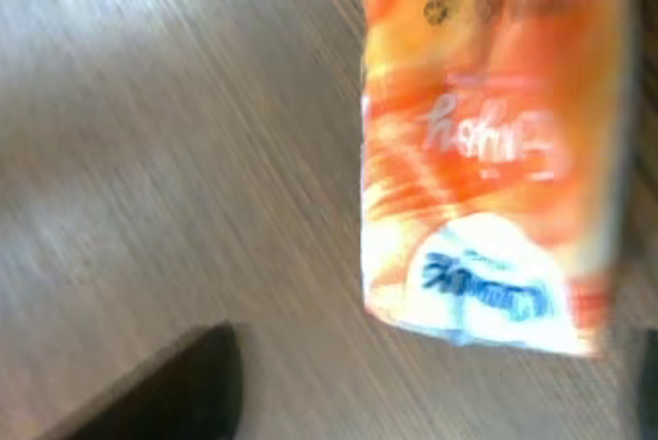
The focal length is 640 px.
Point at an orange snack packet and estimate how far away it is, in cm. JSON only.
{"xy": [499, 28], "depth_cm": 11.7}
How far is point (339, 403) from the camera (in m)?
0.179
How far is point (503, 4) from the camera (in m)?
0.117
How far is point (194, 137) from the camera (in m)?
0.194
